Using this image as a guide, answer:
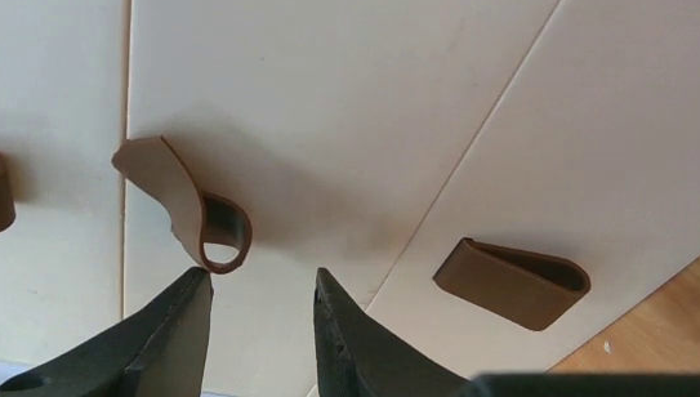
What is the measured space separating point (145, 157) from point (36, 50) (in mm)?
31

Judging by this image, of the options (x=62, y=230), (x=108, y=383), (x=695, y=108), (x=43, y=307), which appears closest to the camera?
(x=108, y=383)

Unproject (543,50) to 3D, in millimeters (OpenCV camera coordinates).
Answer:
(37, -28, 112)

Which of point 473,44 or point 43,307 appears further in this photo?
point 43,307

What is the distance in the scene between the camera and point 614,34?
110 mm

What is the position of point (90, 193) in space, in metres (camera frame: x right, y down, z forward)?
(-0.066, -0.001, 0.134)

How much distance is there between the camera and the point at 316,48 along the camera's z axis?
10.8 centimetres

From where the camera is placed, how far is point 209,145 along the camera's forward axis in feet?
0.41

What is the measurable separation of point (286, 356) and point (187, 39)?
131 millimetres

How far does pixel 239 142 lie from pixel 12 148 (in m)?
0.06

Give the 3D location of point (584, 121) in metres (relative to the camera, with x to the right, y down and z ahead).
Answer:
(0.049, -0.016, 0.125)

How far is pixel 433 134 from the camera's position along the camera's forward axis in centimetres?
12.5

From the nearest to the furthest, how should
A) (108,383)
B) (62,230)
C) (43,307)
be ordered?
(108,383) < (62,230) < (43,307)

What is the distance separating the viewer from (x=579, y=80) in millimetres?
117

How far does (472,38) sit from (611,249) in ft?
0.26

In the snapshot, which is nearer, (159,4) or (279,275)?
(159,4)

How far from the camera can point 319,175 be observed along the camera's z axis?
133mm

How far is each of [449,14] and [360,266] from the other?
3.06 inches

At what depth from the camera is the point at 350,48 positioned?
109mm

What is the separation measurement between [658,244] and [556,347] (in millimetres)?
56

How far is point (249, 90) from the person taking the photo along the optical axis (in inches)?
4.49

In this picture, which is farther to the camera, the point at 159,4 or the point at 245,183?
the point at 245,183

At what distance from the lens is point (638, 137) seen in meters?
0.13
